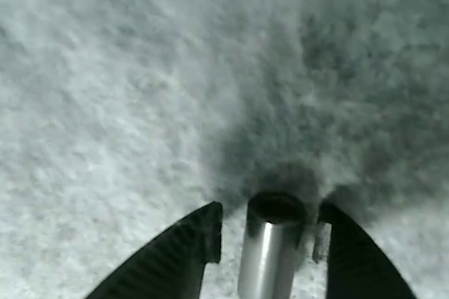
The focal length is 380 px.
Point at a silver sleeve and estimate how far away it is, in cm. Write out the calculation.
Location: (272, 257)
Edge pixels: (242, 248), (295, 256)
Apparent size = sqrt((295 - 242)^2 + (256 - 248)^2) = 54 px
Real size ≈ 1.7 cm
Depth = focal length * real size / apparent size = 380 * 1.7 / 54 = 12.0 cm
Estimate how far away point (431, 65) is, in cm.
10.0
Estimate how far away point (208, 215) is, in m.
0.11
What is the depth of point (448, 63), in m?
0.10
